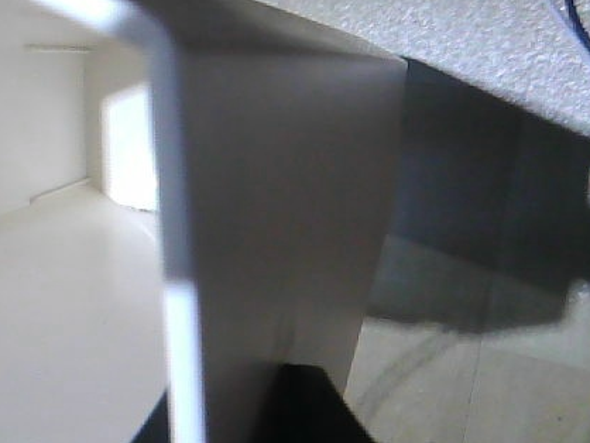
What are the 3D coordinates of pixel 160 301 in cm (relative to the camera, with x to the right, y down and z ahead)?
(-8.8, 5.2, 45.2)

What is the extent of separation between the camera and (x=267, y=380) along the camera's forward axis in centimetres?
11.7

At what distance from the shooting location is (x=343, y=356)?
0.227 metres

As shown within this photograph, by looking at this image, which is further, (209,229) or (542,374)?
(542,374)

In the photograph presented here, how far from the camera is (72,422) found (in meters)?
0.287

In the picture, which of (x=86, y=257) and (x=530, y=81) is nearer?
(x=86, y=257)

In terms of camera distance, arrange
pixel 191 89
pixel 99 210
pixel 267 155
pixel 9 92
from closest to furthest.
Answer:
1. pixel 191 89
2. pixel 267 155
3. pixel 9 92
4. pixel 99 210

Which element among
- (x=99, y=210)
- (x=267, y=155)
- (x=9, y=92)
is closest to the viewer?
(x=267, y=155)

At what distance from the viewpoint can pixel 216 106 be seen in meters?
0.092

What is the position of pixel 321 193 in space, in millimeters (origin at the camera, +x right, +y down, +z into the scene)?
(6, -6, 164)

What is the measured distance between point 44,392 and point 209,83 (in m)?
0.256

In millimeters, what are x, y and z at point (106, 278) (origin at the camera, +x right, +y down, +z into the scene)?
(-125, 38, 458)

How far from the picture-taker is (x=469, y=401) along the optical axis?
0.676m

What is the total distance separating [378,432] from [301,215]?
60.2cm

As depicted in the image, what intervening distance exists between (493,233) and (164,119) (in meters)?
0.604

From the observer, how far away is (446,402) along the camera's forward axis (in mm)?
682

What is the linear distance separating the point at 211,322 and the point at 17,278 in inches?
14.03

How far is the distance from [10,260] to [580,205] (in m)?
0.470

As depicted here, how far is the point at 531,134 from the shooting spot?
0.632 metres

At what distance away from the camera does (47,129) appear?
0.508 metres

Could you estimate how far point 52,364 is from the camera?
1.079 ft

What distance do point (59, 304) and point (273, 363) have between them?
30.1cm

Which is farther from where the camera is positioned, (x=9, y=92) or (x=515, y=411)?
(x=515, y=411)
